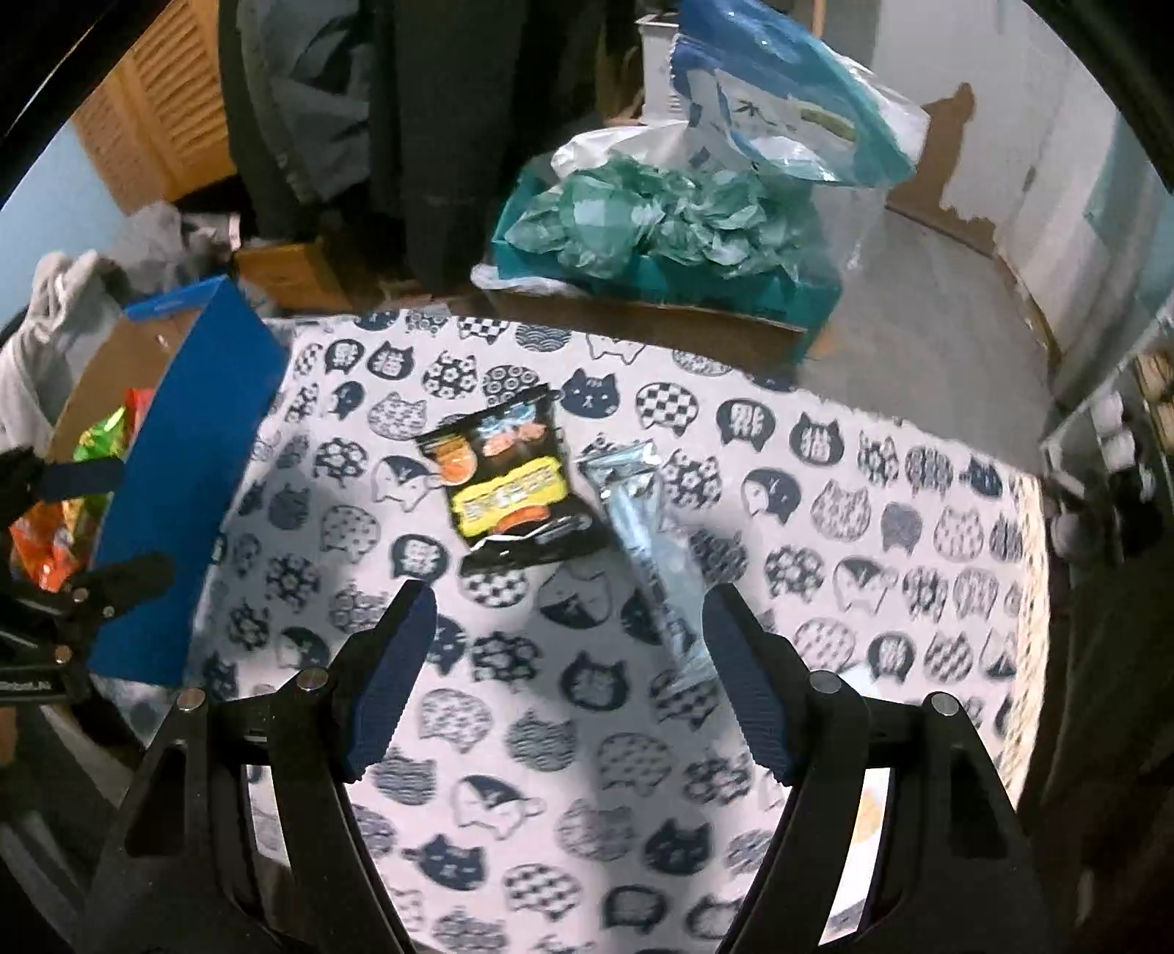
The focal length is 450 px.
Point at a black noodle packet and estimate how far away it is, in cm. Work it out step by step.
Location: (515, 511)
Endpoints: (451, 516), (564, 469)
Size in pixels = √((564 − 451)² + (516 − 469)²) = 122 px
Physical size ≈ 7.1 cm
Distance from the camera = focal length × physical size ÷ size in pixels = 450 × 7.1 ÷ 122 = 26.2 cm
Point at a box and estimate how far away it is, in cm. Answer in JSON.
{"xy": [213, 365], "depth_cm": 25.8}
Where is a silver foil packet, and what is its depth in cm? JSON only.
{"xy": [625, 475], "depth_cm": 26.3}
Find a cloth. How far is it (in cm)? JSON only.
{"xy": [548, 800], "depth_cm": 20.2}
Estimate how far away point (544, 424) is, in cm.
27.1
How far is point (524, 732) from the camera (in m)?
0.22
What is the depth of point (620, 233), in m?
0.32
